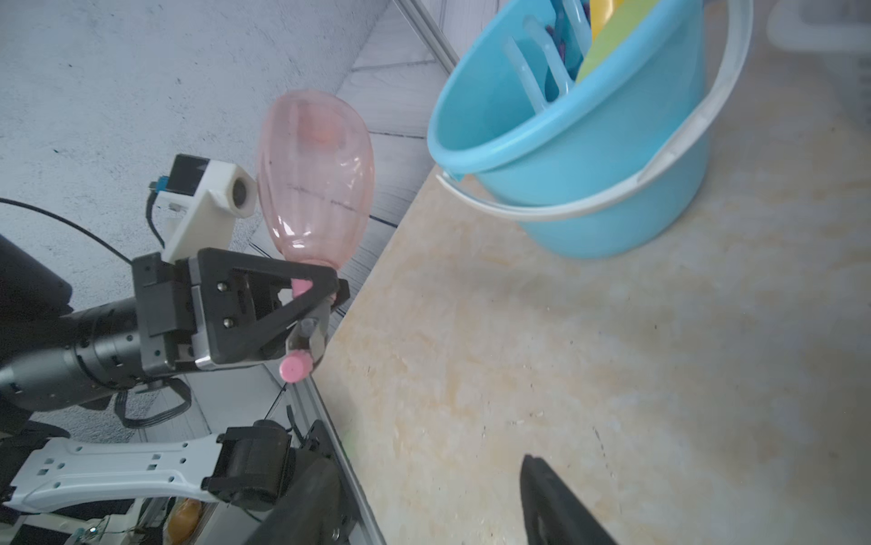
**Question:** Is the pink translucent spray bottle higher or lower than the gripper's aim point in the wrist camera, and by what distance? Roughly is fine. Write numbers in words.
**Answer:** Up four inches.

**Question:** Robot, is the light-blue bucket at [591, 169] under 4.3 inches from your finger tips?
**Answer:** No.

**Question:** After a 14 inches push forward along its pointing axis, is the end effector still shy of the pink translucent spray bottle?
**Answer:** No.

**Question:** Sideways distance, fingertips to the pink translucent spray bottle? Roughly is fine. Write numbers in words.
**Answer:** Left three inches.

